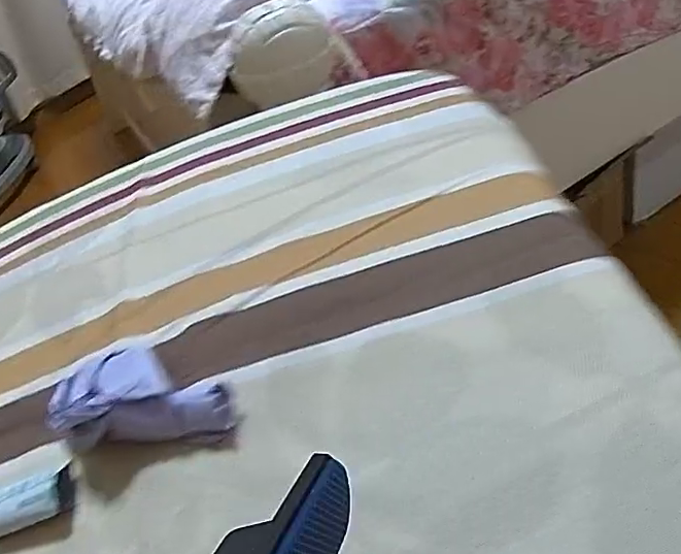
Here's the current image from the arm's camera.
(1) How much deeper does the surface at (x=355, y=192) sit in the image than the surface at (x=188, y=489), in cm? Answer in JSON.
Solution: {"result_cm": 9.1}
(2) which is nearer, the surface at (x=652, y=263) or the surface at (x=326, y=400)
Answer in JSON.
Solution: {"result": "surface at (x=326, y=400)"}
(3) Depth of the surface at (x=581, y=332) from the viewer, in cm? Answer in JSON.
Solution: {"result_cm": 18.1}
